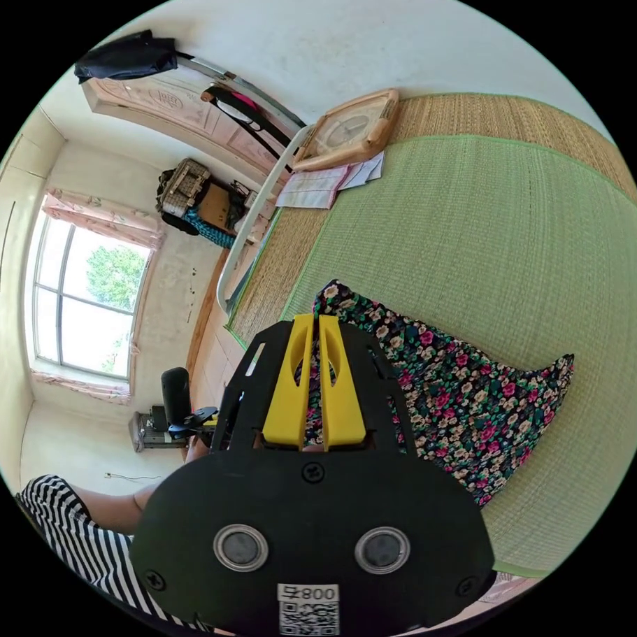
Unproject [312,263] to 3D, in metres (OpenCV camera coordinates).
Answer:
(-0.013, -0.111, 0.393)

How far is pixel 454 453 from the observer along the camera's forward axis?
0.503 ft

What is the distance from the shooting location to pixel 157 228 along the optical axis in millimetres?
1322

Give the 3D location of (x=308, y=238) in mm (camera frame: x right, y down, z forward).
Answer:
(-22, -180, 421)

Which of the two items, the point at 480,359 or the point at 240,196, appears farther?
the point at 240,196

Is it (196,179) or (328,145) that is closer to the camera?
(328,145)

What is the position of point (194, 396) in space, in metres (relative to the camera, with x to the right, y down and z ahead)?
(-1.482, 0.924, 1.977)

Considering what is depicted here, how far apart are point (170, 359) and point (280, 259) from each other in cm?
225.6

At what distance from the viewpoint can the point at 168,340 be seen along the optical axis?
1.819 meters

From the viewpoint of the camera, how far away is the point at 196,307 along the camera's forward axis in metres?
1.914

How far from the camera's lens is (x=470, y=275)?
0.199 meters

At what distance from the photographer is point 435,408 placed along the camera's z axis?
186 mm

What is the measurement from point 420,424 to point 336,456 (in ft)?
0.659

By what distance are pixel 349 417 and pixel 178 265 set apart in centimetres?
215.7

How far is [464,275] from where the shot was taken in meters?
0.205

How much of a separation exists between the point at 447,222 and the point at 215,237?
1.682 m

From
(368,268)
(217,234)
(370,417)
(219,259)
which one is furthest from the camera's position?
(219,259)

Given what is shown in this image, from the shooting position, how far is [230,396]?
0.069 m

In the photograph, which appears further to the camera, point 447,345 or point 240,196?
point 240,196

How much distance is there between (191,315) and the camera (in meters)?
1.908

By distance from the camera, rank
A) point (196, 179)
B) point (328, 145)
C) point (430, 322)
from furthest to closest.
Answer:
point (196, 179)
point (328, 145)
point (430, 322)

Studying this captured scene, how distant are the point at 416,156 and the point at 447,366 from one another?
371 millimetres
